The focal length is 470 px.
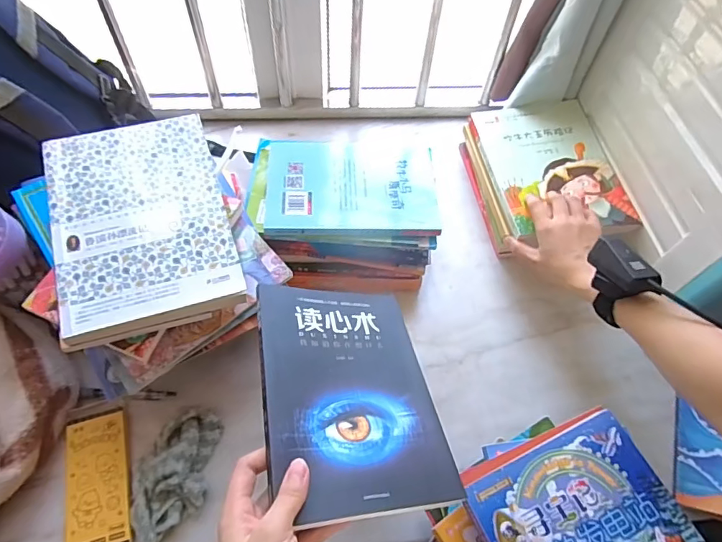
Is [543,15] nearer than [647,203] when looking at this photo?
No

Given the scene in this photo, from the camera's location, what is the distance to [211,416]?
1.724 ft

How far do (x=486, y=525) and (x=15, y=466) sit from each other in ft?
1.46

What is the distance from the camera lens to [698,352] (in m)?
0.37

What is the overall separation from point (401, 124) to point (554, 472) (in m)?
0.60

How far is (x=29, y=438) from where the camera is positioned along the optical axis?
47.1cm

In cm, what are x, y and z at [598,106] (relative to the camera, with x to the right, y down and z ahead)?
(34.1, -23.7, 67.7)

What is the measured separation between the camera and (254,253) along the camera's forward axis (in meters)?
0.52

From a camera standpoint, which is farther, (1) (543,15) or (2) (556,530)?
(1) (543,15)

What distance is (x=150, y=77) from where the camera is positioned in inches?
28.99

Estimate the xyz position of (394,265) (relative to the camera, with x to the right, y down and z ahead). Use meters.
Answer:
(0.043, -0.007, 0.597)

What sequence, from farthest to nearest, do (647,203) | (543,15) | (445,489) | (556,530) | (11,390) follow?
(543,15), (647,203), (11,390), (556,530), (445,489)

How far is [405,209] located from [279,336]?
0.24 meters

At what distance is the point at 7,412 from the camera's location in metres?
0.47

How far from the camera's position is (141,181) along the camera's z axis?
47.1cm

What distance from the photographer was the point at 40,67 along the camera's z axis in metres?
0.56

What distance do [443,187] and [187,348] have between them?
0.47m

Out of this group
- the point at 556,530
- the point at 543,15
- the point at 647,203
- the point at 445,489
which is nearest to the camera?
the point at 445,489

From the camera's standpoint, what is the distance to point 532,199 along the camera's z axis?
60.5 centimetres

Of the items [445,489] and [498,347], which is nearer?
[445,489]

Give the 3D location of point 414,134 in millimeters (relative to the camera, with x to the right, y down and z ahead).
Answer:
(95, -240, 827)

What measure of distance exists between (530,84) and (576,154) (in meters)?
0.12

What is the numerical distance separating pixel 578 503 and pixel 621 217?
14.67 inches
